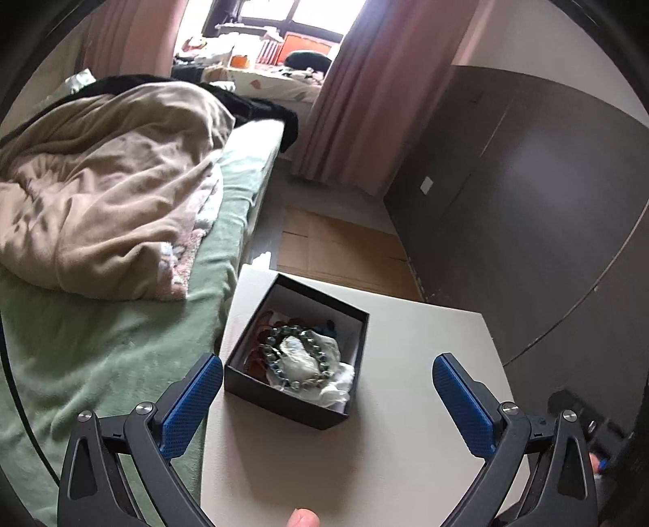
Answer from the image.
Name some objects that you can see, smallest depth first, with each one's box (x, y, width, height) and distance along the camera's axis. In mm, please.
1. white crumpled tissue: [266, 332, 89, 75]; 200 mm
2. dark bead bracelet: [260, 326, 73, 65]; 213 mm
3. black open box: [224, 274, 145, 156]; 254 mm
4. black blanket: [0, 74, 298, 78]; 779 mm
5. brown cardboard sheet: [277, 207, 144, 94]; 1121 mm

